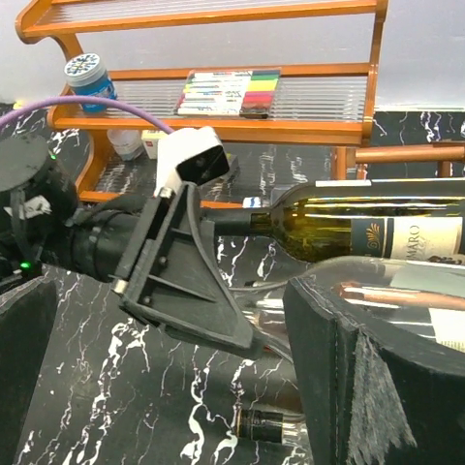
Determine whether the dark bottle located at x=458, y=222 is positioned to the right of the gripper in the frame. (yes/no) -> Yes.
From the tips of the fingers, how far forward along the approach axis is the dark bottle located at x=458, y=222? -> The gripper's remaining advance to be level with the dark bottle located at x=458, y=222 is 13.0 centimetres.
